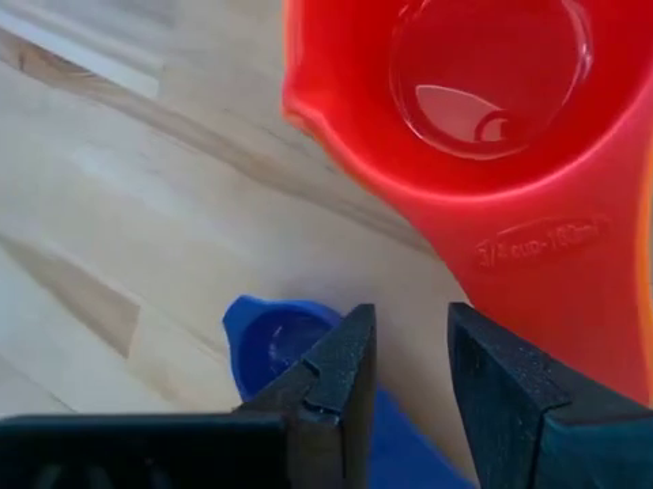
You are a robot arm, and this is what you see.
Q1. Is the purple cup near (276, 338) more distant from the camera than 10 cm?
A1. Yes.

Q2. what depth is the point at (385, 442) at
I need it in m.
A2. About 0.154 m.

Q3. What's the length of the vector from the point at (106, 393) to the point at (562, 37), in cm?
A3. About 26.1 cm.

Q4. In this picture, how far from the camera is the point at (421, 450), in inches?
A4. 6.0 in or so.

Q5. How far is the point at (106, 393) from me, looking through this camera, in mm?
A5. 244 mm from the camera.

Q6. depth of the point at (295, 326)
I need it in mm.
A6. Approximately 173 mm.

